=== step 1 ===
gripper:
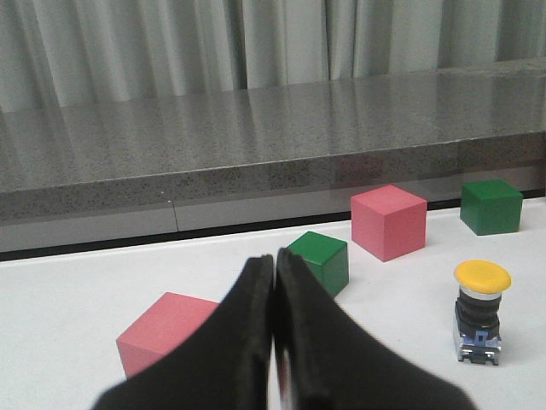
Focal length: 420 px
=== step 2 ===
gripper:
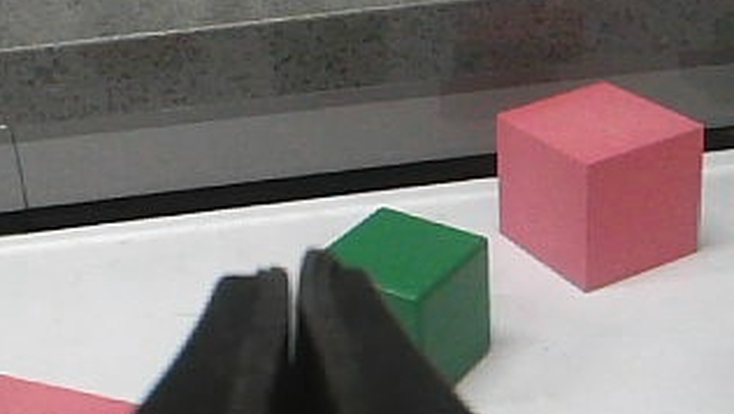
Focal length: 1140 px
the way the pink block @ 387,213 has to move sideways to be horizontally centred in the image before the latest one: left.
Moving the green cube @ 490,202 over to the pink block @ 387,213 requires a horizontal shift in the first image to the left.
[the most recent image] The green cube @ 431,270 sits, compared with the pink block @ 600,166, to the left in the photo.
